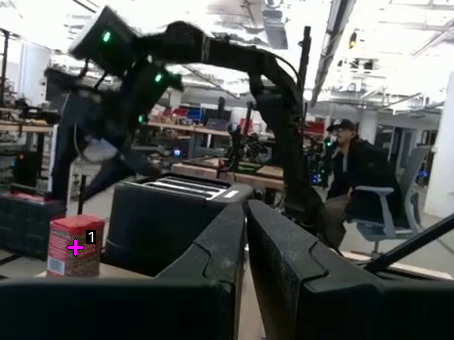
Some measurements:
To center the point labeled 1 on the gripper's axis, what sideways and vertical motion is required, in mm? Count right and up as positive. [-197, -205]
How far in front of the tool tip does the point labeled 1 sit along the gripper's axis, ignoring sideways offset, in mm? 275
